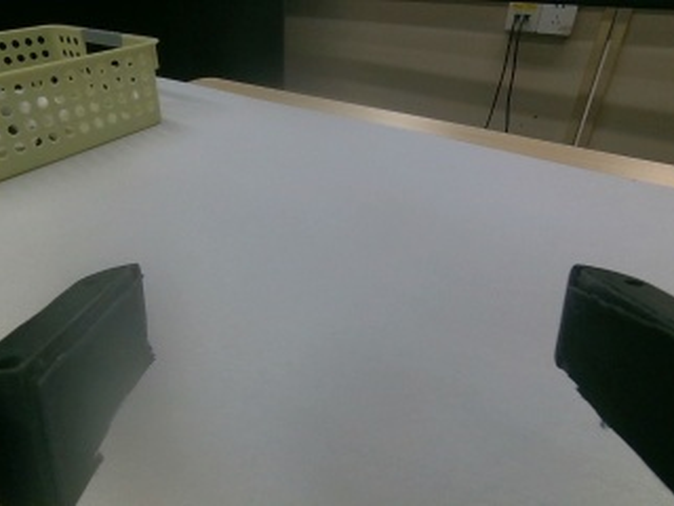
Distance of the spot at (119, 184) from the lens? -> About 14.1 inches
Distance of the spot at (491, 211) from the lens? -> About 13.0 inches
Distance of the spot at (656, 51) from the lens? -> About 48.1 inches
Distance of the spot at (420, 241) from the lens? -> About 11.7 inches
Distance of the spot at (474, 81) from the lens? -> About 55.7 inches
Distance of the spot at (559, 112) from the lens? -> About 54.0 inches
